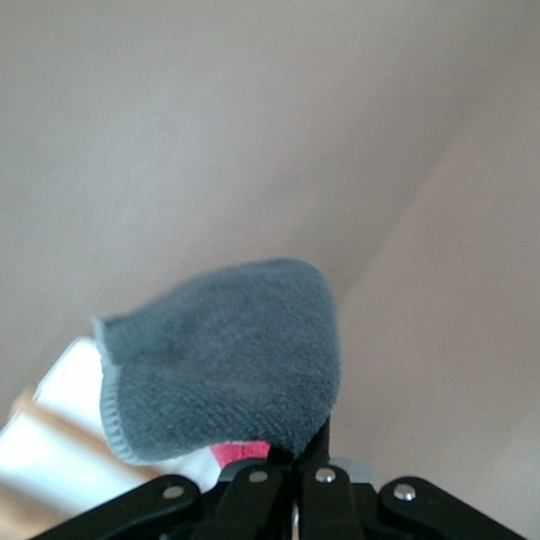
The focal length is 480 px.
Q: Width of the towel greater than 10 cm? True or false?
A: false
